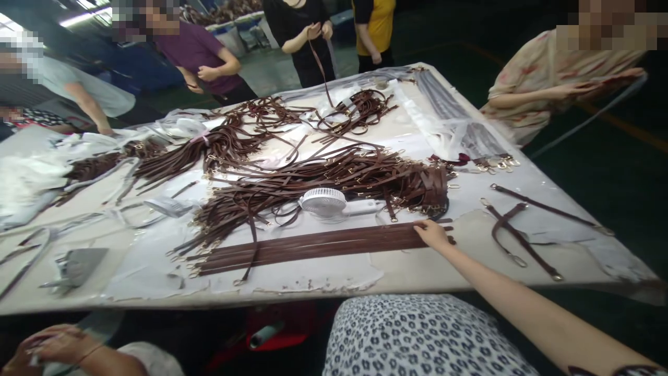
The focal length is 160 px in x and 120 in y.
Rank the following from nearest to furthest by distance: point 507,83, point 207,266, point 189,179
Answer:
point 207,266
point 507,83
point 189,179

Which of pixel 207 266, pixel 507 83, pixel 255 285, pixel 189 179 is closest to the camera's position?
pixel 255 285

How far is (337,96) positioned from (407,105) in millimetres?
522

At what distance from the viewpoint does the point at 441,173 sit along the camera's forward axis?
714 mm

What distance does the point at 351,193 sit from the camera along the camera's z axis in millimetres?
720

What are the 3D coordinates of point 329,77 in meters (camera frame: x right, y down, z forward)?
(-0.101, -1.383, 1.527)

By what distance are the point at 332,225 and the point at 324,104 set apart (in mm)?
1119

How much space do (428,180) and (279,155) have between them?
85.9cm

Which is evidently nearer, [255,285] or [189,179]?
[255,285]

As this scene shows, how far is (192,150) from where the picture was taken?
3.945 feet

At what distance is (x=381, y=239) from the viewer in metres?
0.642

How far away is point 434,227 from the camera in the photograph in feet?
1.664

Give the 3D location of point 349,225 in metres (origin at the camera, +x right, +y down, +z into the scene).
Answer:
(0.037, 0.207, 0.694)

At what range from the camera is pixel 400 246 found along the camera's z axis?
610 millimetres

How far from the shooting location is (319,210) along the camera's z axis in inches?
25.64

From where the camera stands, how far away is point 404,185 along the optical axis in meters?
0.686

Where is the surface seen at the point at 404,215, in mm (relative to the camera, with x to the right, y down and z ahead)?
(259, 143, 674)

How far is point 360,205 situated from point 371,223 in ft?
0.352

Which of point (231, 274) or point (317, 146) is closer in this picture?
point (231, 274)

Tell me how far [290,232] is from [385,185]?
50.2 centimetres

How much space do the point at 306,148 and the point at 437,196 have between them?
80.2 cm

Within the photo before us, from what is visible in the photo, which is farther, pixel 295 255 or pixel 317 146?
pixel 317 146

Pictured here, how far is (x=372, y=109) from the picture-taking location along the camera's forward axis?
1.077 metres
